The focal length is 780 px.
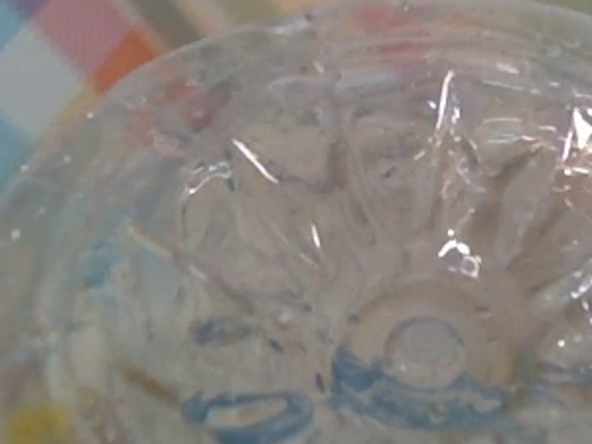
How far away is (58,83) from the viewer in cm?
82.4

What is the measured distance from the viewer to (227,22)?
84.9 cm

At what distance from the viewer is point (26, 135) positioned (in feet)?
2.659

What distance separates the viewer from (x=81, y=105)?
84.6cm

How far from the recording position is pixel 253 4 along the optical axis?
79.4 cm

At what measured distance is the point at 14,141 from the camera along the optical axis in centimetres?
80.4

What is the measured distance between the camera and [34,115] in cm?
81.3
